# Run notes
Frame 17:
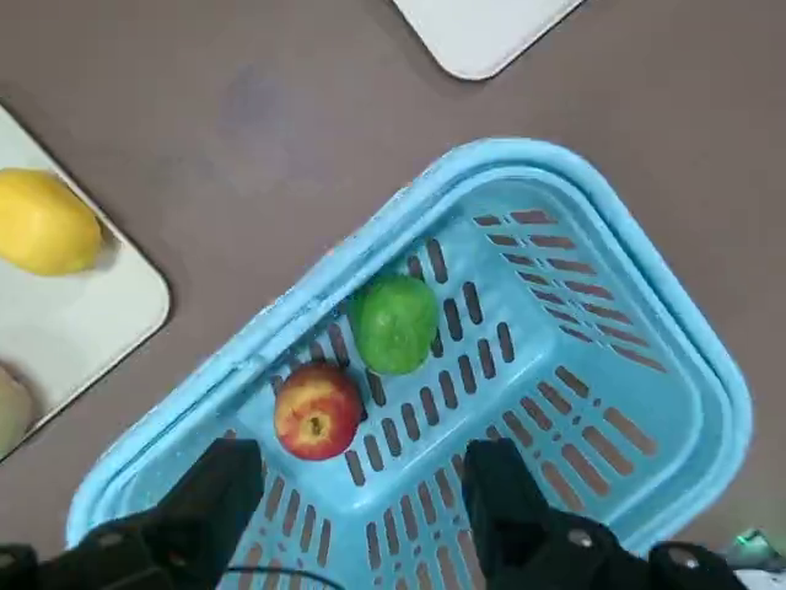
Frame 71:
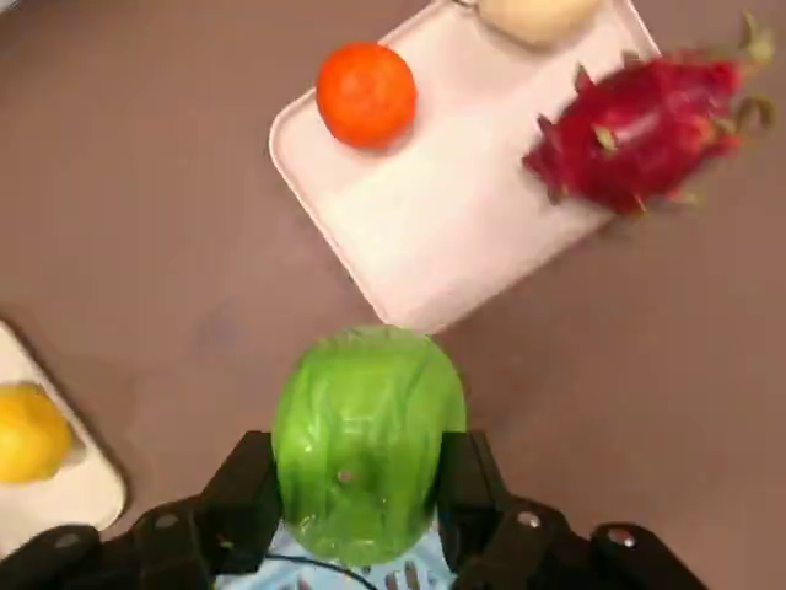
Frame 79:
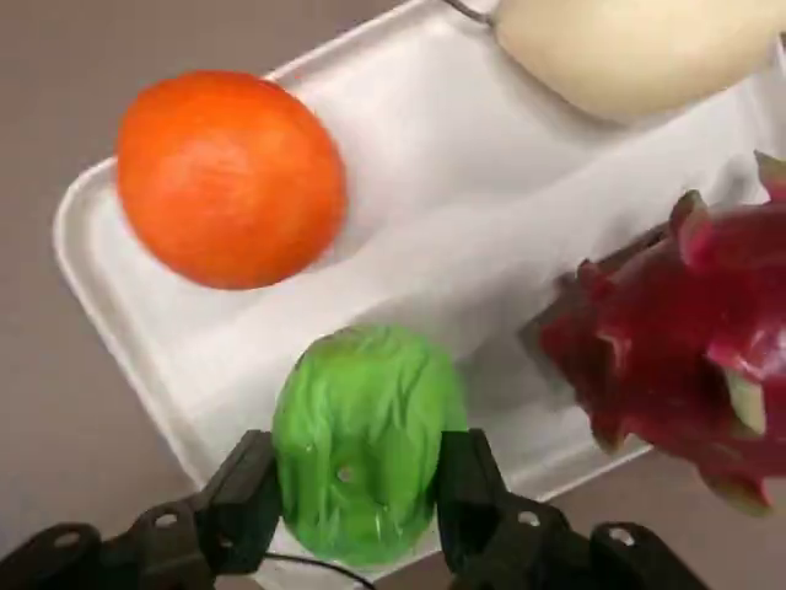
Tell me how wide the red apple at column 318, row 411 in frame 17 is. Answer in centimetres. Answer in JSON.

{"answer_cm": 6.5}

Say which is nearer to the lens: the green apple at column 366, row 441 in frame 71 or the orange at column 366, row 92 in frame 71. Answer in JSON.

{"answer": "green apple"}

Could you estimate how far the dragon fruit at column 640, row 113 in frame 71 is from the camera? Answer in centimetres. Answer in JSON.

{"answer_cm": 30.5}

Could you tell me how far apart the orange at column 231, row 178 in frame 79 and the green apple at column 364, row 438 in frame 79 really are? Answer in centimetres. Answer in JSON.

{"answer_cm": 8.1}

